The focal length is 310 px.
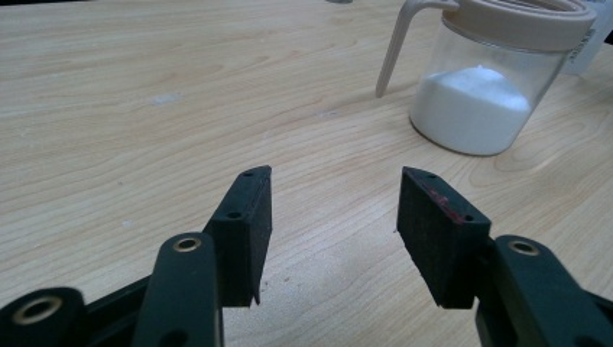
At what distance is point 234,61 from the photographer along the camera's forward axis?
30.2cm

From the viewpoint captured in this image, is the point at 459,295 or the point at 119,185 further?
the point at 119,185

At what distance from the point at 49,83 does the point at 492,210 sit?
0.33 metres

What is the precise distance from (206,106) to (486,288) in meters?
0.22

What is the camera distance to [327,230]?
165 millimetres

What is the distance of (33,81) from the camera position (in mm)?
247

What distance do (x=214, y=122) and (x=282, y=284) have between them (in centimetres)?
13.5

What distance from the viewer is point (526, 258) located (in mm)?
61

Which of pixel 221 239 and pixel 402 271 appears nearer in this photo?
pixel 221 239

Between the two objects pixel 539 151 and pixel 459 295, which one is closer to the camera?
pixel 459 295

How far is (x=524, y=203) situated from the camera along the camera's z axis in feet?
0.63

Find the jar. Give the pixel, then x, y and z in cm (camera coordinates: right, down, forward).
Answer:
(490,80), at (11.1, -5.7, 18.8)

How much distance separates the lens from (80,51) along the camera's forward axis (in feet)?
0.96

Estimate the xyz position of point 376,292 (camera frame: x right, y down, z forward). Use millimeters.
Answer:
(32, 54, 142)

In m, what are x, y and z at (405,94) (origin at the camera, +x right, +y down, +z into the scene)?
(0.089, -0.071, 0.282)

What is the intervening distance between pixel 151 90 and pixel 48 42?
14.4 centimetres

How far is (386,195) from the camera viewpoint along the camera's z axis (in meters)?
0.19

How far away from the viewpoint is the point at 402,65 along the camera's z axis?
0.33 m
